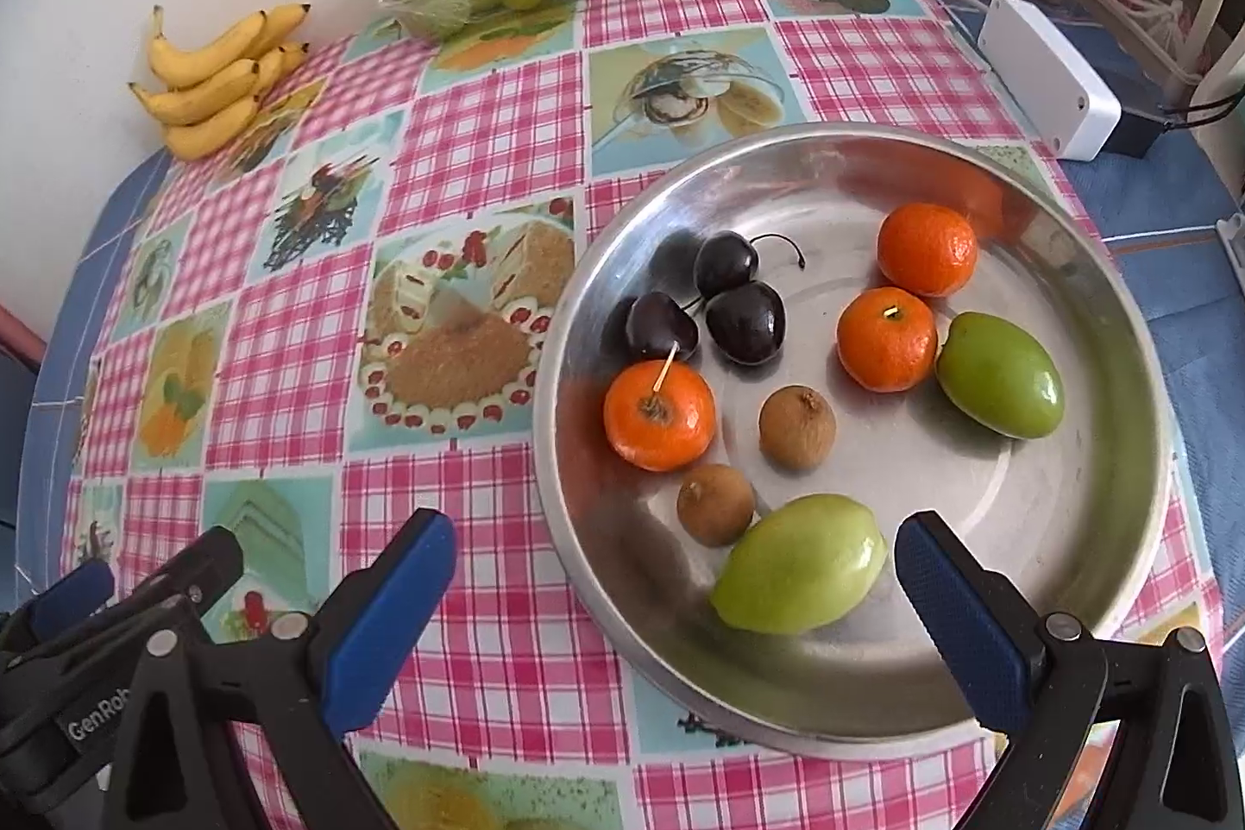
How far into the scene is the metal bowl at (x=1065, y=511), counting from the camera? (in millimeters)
approx. 156 millimeters

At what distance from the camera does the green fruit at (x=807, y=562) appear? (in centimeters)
approx. 13.6 centimeters

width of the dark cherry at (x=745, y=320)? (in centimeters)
approx. 2.8 centimeters

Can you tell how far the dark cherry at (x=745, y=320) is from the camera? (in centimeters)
approx. 18.7 centimeters

